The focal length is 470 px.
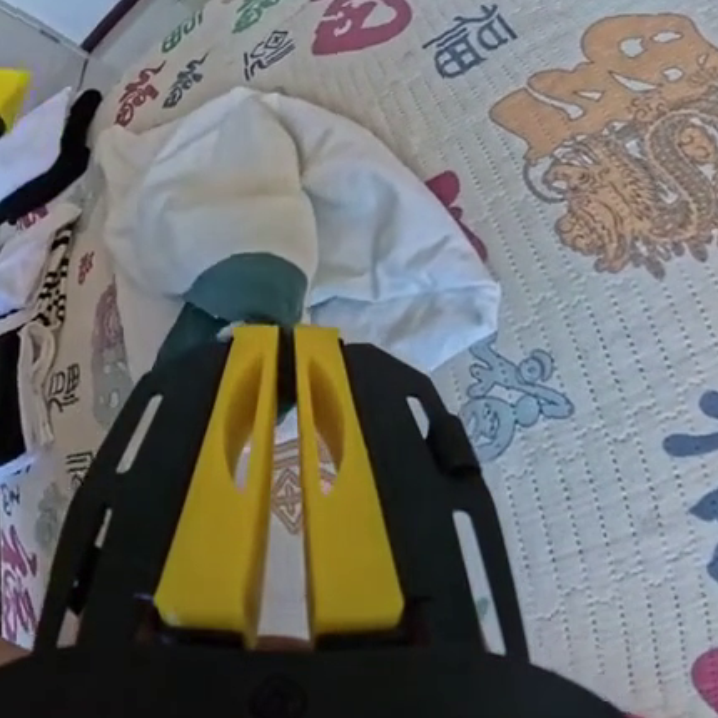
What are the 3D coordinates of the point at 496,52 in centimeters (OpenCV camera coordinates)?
(9.5, -19.2, 25.9)

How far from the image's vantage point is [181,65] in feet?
1.55

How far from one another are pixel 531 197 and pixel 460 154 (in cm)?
5.4

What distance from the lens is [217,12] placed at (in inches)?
18.62

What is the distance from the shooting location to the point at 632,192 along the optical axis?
0.668 feet

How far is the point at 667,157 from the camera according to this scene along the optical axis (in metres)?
0.20

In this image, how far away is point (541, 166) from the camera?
0.755 ft

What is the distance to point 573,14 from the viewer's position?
0.24m

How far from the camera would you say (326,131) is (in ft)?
0.91

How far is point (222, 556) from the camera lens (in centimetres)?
6.5

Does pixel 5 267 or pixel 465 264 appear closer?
pixel 465 264

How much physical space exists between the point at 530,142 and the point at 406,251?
94 mm

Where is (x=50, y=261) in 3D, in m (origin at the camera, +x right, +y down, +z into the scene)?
(-0.376, -0.120, 0.488)

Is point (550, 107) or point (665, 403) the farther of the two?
point (550, 107)

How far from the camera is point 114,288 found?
41.3 centimetres

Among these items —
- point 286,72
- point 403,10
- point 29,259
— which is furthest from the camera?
point 29,259

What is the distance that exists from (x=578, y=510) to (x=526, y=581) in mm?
38

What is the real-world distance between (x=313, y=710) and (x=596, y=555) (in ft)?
0.58

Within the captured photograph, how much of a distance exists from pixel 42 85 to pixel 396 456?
2.53 m

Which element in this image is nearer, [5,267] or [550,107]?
[550,107]

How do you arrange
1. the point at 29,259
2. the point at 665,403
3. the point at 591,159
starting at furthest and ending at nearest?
the point at 29,259, the point at 591,159, the point at 665,403

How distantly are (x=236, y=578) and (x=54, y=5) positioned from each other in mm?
2812

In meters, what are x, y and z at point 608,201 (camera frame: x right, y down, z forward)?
(0.124, -0.074, 0.208)
